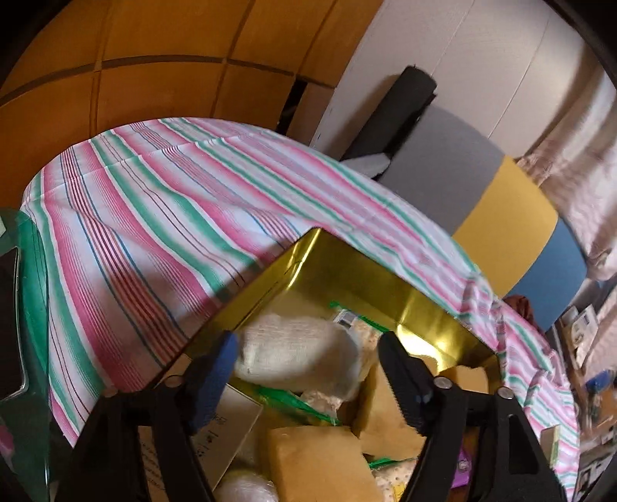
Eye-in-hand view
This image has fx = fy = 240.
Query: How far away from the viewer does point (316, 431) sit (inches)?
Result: 5 in.
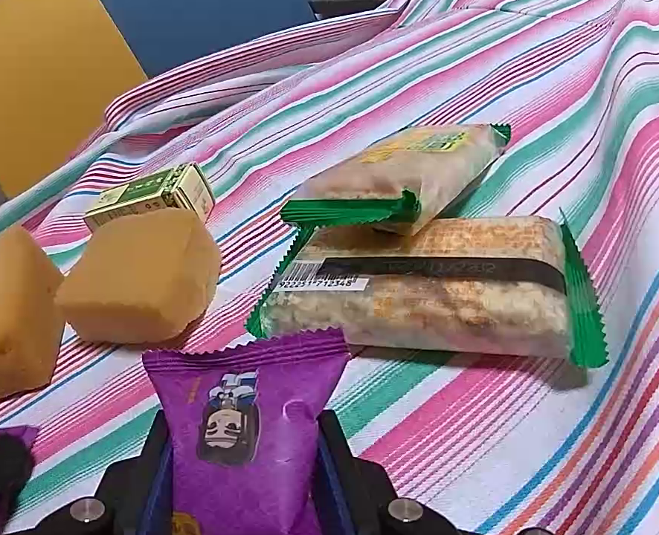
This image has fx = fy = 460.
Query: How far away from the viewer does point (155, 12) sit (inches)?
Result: 30 in.
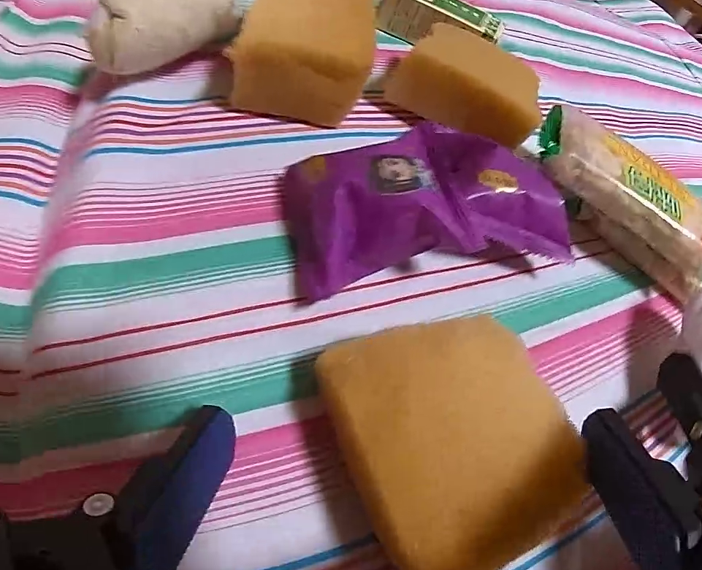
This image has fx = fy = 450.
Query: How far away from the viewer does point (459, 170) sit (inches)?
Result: 6 in.
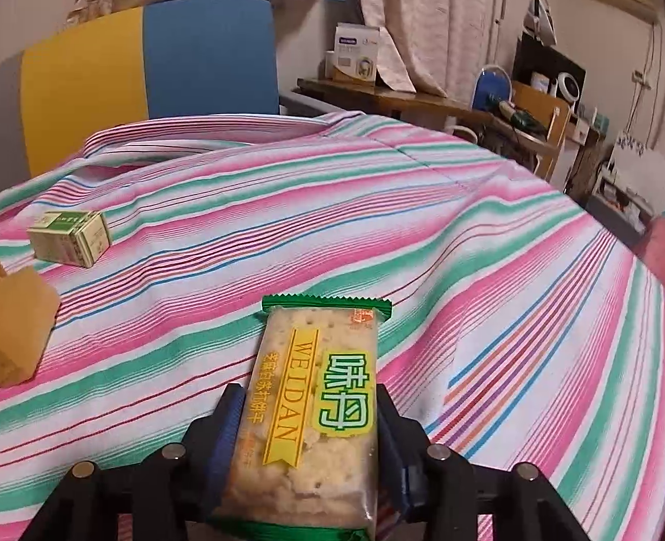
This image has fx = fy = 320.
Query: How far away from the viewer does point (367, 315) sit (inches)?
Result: 5 in.
